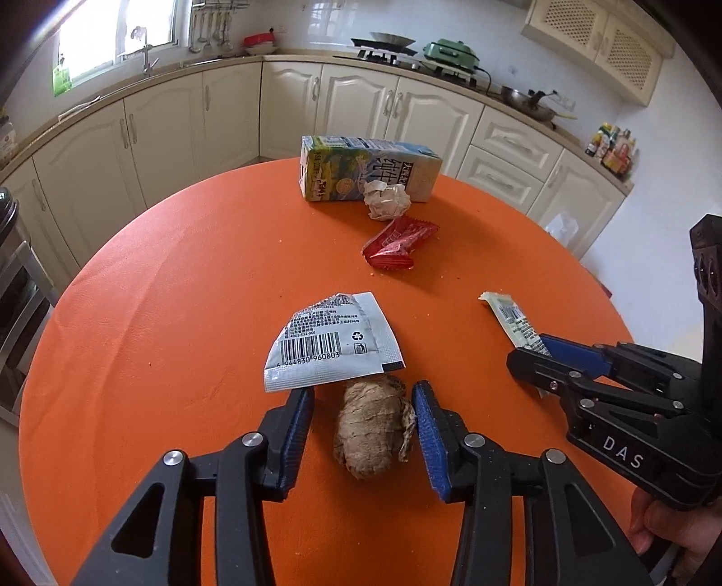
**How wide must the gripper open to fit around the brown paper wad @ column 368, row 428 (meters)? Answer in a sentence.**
Measured across, the brown paper wad @ column 368, row 428 comes to 0.034 m.

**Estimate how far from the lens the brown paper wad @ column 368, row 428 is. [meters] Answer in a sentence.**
The brown paper wad @ column 368, row 428 has a depth from the camera of 0.115 m.

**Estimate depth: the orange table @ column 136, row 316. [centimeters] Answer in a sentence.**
From where the picture was taken, the orange table @ column 136, row 316 is about 15.7 cm away.

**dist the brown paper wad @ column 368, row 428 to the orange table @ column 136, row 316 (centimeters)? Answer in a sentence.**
The segment joining the brown paper wad @ column 368, row 428 and the orange table @ column 136, row 316 has a length of 17.4 cm.

